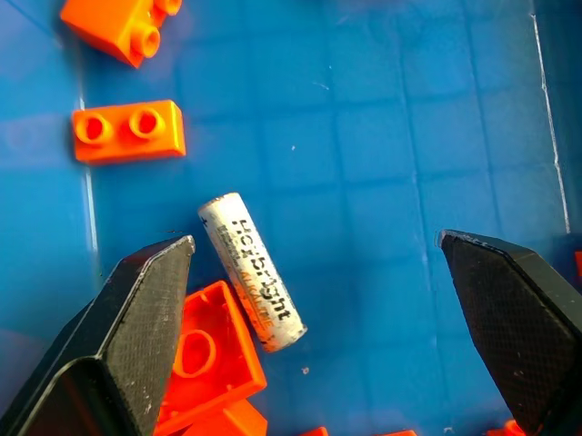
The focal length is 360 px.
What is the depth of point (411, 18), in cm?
12.5
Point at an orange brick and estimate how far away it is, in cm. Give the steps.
Location: (142, 131)
Opposite edges: (75, 138), (183, 127)
Size in the image = √((183 - 75)² + (138 - 127)²) = 109 px
Real size ≈ 3.1 cm
Distance = focal length · real size / size in the image = 360 · 3.1 / 109 = 10.2 cm
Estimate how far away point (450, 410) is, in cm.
11.5
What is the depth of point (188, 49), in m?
0.12
